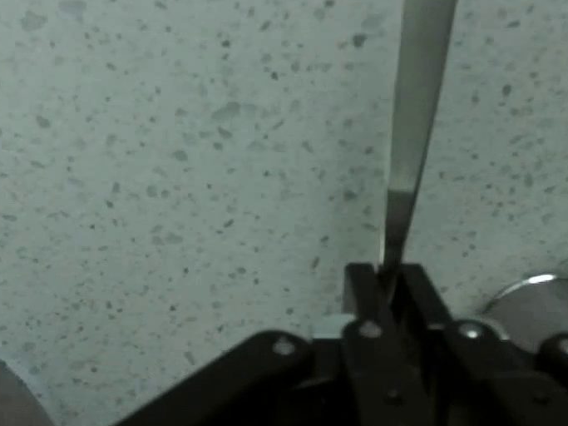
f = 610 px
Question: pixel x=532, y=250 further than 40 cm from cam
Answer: No

